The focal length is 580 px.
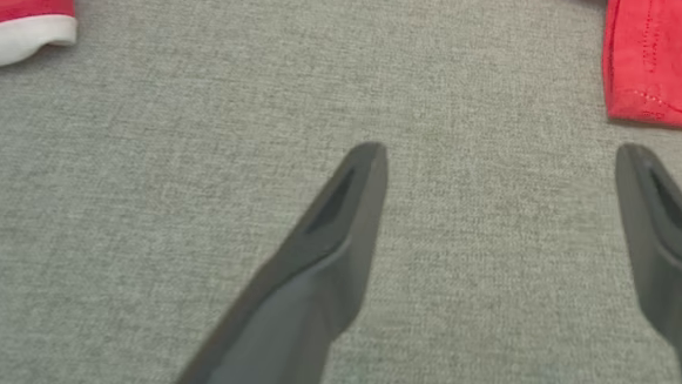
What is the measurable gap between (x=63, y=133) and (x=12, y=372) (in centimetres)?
7.2

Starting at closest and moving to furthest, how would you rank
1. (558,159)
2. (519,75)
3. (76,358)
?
(76,358) → (558,159) → (519,75)

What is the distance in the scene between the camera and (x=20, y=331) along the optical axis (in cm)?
16.2

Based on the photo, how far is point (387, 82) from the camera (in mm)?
203

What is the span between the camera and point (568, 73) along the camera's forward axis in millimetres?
203

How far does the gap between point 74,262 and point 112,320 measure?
21mm

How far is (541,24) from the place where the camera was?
0.223 metres

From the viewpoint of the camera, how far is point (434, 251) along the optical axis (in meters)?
0.164

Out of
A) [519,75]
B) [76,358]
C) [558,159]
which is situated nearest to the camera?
[76,358]

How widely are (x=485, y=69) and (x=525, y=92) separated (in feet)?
0.059

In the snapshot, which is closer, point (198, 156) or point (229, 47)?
point (198, 156)

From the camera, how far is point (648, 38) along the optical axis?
0.649 ft

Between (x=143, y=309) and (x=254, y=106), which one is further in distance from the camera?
(x=254, y=106)

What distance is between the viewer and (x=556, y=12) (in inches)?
8.92

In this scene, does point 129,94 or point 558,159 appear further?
point 129,94

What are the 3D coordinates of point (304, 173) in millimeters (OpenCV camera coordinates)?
(-10, -6, 182)

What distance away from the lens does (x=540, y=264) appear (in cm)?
16.0

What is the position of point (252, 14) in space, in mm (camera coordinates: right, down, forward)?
(-33, -68, 228)

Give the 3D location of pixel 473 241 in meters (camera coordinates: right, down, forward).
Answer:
(0.038, 0.015, 0.165)

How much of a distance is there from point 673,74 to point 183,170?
17.1 cm

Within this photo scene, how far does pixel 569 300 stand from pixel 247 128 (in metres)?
0.113

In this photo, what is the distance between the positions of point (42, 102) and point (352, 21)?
0.347 ft

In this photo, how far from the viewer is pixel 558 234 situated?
164 mm
